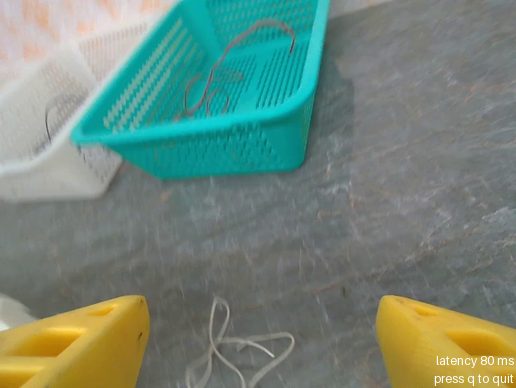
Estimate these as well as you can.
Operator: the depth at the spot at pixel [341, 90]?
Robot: I'd estimate 15.5 inches.
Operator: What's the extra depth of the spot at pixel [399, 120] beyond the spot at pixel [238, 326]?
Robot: Depth difference is 3.1 inches.
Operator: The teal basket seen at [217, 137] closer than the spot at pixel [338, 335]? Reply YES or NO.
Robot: NO
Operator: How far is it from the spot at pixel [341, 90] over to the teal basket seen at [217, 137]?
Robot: 7.7 inches or so.
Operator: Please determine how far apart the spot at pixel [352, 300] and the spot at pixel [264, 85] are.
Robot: roughly 12.9 inches
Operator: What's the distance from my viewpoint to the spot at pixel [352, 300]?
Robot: Roughly 9.3 inches from the viewpoint.
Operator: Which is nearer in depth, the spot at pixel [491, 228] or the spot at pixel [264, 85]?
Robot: Pretty sure it's the spot at pixel [491, 228].
